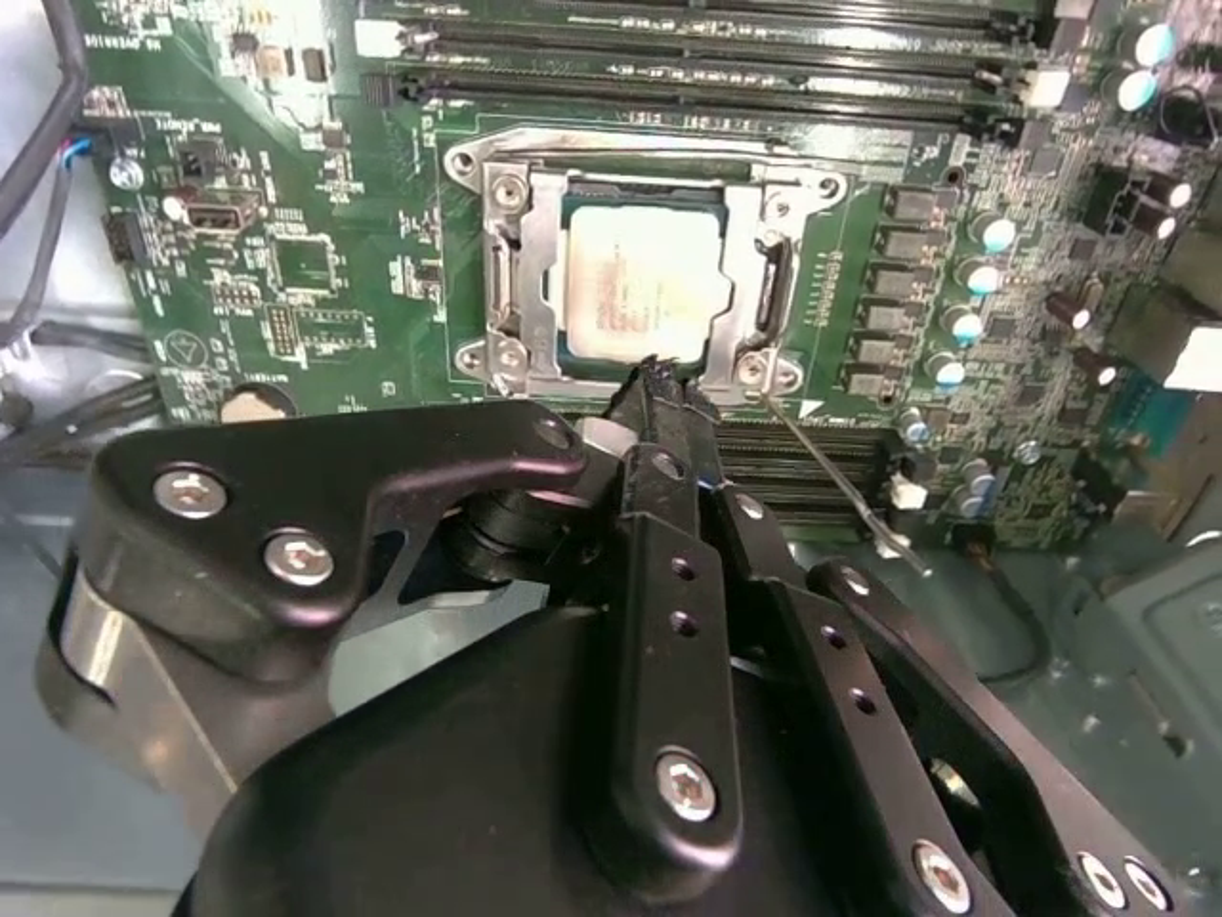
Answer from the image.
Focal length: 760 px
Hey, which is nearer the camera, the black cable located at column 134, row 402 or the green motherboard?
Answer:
the green motherboard
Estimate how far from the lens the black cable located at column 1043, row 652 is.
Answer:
around 8.7 in
